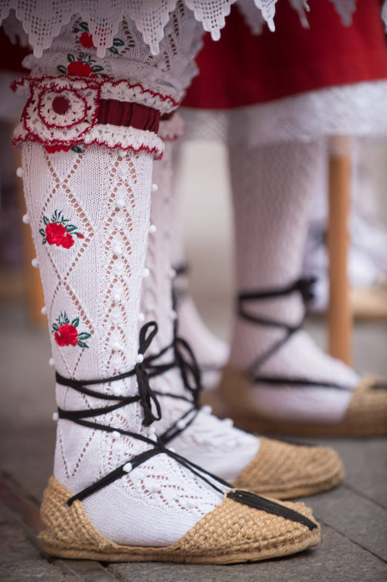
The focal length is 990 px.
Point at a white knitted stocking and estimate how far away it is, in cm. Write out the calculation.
Pixel: (104, 262)
Edge pixels: (77, 18), (120, 542)
Size in pixels = √((120 - 77)² + (542 - 18)²) = 526 px
Physical size ≈ 45.1 cm
Distance = focal length · physical size / size in pixels = 990 · 45.1 / 526 = 84.9 cm
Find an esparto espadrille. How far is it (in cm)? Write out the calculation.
Pixel: (196, 544)
Edge pixels: (41, 533), (318, 533)
Size in pixels = 318 - 41 = 277 px
Physical size ≈ 23.9 cm
Distance = focal length · physical size / size in pixels = 990 · 23.9 / 277 = 85.4 cm
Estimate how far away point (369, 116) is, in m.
1.18
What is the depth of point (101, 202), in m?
0.84
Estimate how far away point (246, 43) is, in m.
1.15
